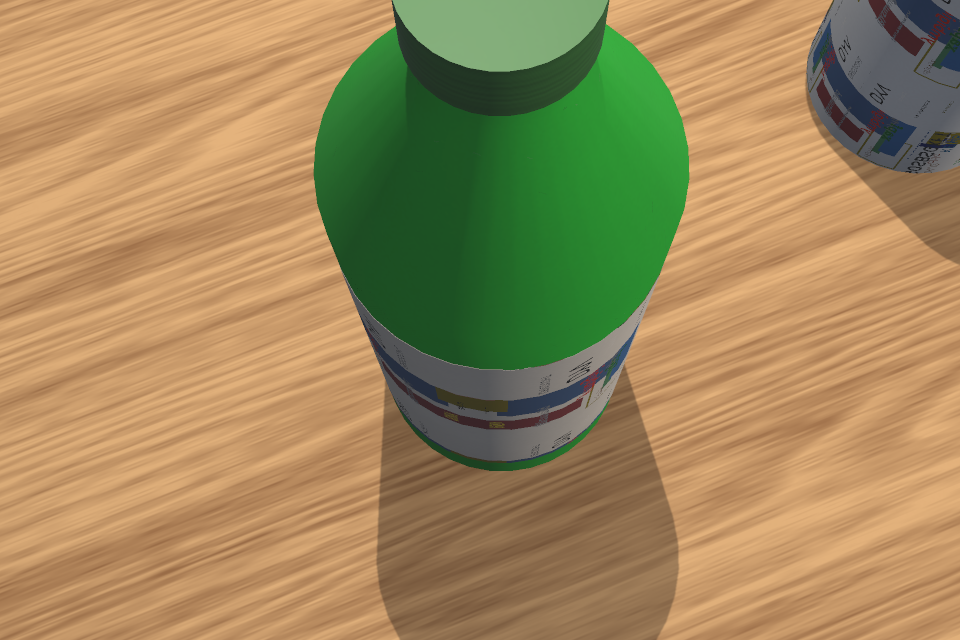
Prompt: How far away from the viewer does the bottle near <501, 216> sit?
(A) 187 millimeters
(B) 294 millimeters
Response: A

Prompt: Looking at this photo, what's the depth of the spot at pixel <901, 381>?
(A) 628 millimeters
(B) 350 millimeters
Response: B

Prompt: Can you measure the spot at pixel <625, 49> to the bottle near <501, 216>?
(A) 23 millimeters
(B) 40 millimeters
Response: B

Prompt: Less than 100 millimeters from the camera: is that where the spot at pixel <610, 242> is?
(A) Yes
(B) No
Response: B

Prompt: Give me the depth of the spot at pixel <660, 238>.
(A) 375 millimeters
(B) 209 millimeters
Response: B

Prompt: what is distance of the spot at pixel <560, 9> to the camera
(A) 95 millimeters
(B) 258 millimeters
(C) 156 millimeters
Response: C

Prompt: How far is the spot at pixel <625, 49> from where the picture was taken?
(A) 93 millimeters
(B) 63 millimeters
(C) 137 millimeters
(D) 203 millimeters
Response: D

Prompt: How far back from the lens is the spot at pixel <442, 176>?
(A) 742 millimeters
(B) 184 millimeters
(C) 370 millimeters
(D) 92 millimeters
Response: B

